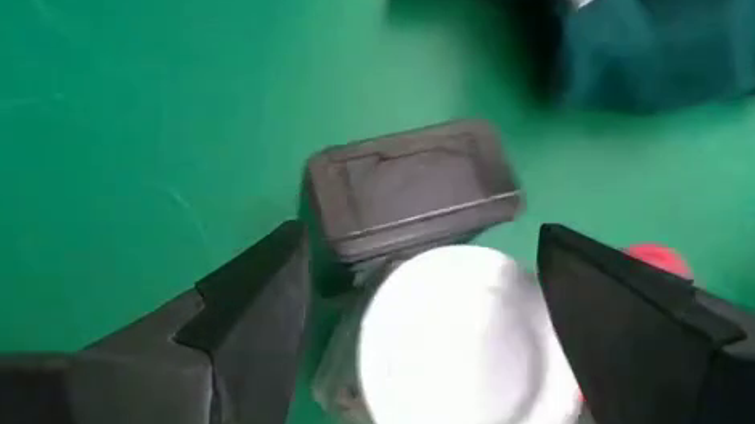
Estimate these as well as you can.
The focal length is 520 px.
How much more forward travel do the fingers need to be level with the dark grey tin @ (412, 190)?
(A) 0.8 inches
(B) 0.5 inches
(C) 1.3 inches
C

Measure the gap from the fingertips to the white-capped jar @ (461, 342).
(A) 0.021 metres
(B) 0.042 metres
A

